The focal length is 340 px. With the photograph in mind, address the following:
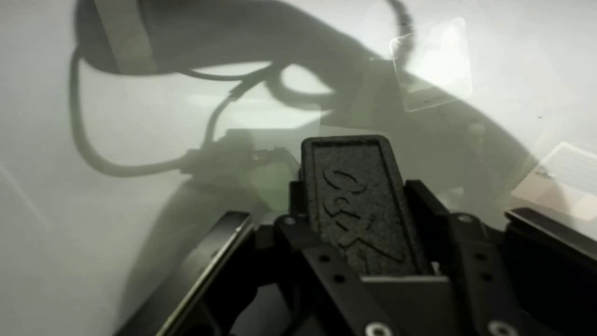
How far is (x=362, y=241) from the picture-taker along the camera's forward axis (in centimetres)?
14.2

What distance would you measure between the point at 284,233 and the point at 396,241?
5.3 centimetres

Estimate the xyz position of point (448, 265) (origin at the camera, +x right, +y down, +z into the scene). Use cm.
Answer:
(4.7, 3.1, 10.9)

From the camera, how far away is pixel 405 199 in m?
0.156

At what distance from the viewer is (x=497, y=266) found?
3.61 inches

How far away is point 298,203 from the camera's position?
14.1 cm

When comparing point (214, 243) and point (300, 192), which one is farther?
point (300, 192)

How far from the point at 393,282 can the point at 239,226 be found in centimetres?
5.2

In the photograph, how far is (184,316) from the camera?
81 millimetres

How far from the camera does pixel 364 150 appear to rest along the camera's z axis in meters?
0.181

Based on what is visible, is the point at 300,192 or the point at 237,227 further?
the point at 300,192

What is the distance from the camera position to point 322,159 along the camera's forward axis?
6.88 inches

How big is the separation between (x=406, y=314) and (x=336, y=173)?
92 millimetres

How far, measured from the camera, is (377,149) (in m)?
0.182

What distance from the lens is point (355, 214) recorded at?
0.496ft

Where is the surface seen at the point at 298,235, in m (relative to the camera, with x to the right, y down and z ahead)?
(0.000, 0.022, 0.111)

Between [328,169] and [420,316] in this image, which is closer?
[420,316]

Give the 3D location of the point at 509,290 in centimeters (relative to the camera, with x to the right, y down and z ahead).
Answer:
(5.1, 2.9, 8.2)

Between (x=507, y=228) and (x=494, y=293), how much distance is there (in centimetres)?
4.9

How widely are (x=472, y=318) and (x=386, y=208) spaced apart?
8.2 centimetres

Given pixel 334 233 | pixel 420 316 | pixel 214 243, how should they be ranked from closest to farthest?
pixel 420 316 → pixel 214 243 → pixel 334 233

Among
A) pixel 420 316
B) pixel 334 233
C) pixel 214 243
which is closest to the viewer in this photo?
pixel 420 316
